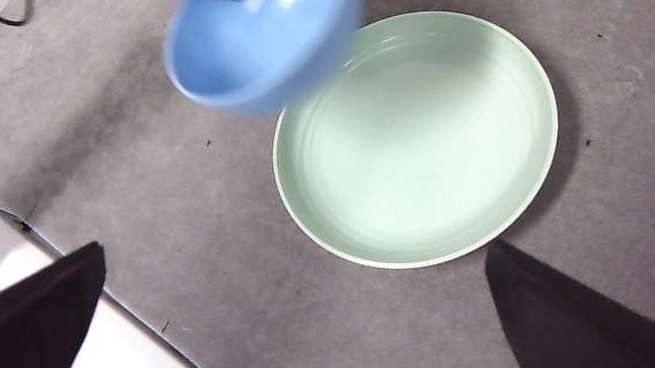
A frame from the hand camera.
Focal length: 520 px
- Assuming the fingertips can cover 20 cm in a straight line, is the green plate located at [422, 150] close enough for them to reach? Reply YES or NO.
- NO.
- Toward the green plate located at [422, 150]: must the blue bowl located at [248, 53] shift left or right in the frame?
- Right.
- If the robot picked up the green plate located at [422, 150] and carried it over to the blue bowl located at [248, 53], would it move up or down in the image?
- Up.
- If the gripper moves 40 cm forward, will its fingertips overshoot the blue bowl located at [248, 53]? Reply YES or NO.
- YES.
